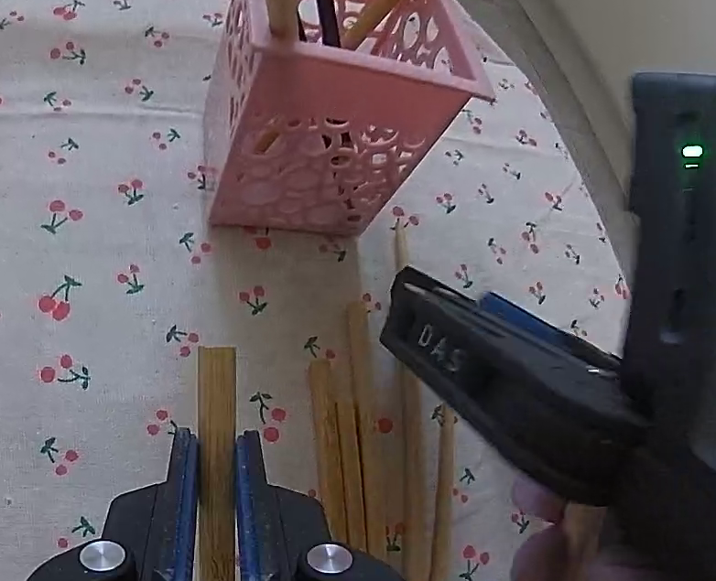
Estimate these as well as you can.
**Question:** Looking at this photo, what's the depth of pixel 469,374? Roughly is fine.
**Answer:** 135 millimetres

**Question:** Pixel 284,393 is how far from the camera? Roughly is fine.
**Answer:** 210 millimetres

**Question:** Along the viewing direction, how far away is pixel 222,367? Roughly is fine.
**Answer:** 127 millimetres

